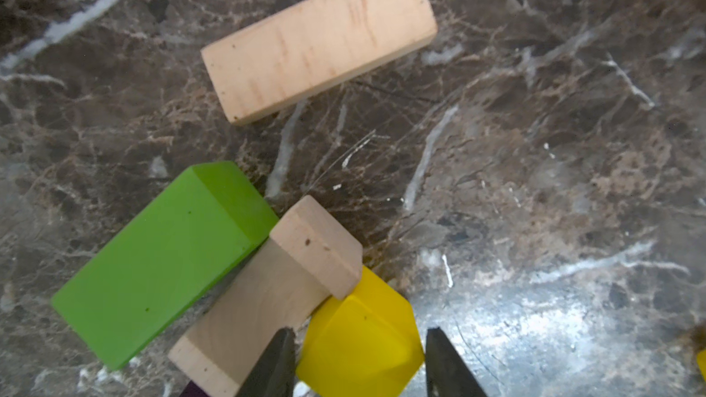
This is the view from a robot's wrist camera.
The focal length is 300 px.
If the yellow block @ (360, 358) and the cube @ (207, 222) were packed into a tray keeping their left-to-right order from the photo, which end would the yellow block @ (360, 358) go in, right or left?
Options: left | right
right
Held up as a printed transparency and seen from its reverse side, which side of the yellow block @ (360, 358) would the cube @ (207, 222) be on, right or left?
Options: right | left
right
